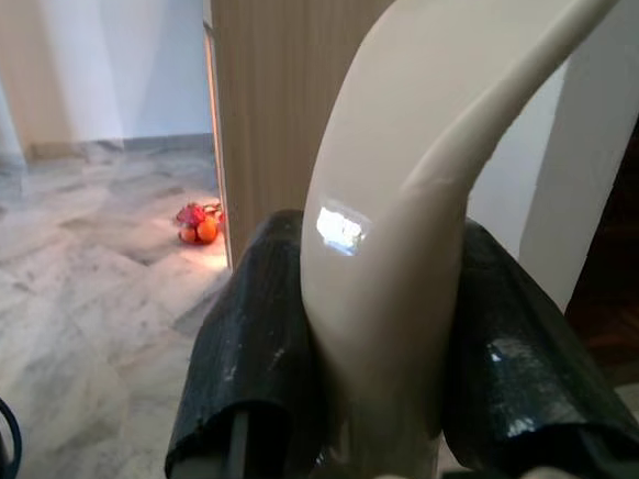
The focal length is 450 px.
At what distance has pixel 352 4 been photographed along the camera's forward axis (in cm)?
88.3

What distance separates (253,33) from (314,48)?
0.13m

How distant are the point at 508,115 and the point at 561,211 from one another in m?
0.74

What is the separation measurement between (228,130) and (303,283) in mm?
945

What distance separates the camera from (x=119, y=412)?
101.9 centimetres

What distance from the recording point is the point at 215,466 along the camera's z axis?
8.3 centimetres

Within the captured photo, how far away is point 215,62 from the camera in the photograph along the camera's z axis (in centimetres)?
88.9

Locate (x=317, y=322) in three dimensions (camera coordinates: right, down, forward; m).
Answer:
(0.000, 0.011, 0.062)

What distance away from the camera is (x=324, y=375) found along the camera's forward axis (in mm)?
63

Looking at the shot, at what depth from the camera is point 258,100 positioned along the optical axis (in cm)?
93.8

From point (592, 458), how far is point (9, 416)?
3.138 ft

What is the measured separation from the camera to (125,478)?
34.34 inches

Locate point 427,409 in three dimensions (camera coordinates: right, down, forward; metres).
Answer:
(0.016, 0.026, 0.068)

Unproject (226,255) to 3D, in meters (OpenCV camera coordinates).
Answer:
(-0.348, 0.059, 1.659)

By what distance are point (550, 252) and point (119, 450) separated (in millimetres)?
931

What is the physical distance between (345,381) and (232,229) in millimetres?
1042

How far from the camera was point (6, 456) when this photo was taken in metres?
0.73

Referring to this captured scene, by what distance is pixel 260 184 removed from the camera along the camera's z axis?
103.3 cm
